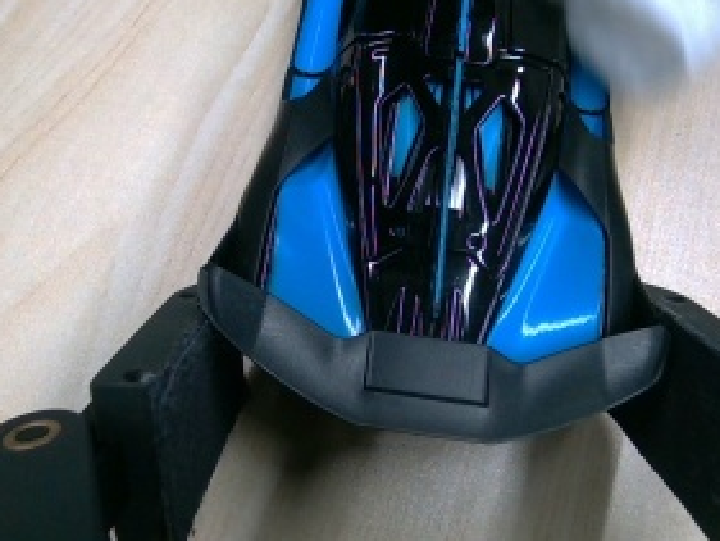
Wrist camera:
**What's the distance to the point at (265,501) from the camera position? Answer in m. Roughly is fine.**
0.10

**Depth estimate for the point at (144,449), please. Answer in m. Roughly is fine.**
0.06

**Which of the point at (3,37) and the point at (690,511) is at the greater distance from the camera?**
point at (3,37)

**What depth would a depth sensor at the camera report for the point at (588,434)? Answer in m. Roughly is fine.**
0.10

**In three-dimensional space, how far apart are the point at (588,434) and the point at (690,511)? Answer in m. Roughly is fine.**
0.03

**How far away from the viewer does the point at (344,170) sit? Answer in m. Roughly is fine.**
0.08

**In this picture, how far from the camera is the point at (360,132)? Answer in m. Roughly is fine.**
0.08

